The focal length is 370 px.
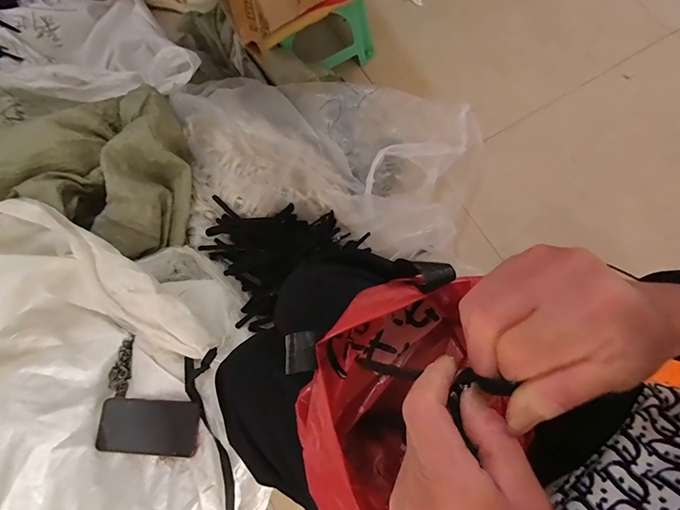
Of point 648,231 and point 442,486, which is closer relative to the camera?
point 442,486

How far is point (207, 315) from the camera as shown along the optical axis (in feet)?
2.15

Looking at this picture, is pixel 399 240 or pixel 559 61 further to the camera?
pixel 559 61

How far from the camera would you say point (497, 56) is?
34.23 inches

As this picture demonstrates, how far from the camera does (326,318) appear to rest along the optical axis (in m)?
0.39

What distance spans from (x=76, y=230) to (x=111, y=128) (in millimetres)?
215

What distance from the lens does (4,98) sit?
0.65m

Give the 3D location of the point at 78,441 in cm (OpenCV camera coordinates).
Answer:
(-40.3, 28.7, 57.2)

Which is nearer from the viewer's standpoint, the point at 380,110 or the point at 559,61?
the point at 380,110

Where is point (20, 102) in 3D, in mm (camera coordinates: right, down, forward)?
(-558, -267, 648)

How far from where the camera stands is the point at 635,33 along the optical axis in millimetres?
848

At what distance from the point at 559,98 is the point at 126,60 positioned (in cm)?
103.5

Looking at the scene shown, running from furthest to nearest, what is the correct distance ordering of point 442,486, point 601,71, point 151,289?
point 601,71 > point 151,289 > point 442,486

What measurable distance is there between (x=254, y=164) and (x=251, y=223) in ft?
0.36

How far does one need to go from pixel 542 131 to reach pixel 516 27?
0.908ft

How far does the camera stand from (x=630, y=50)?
0.84 meters

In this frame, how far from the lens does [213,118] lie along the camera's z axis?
0.69 metres

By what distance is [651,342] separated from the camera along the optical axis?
142mm

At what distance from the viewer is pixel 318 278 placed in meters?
0.40

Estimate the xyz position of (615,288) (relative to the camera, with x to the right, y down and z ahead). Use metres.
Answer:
(0.105, 0.013, 0.142)

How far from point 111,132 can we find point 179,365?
43.2 cm

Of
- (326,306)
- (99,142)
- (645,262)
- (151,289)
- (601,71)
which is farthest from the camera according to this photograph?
(601,71)

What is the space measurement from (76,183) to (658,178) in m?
1.11
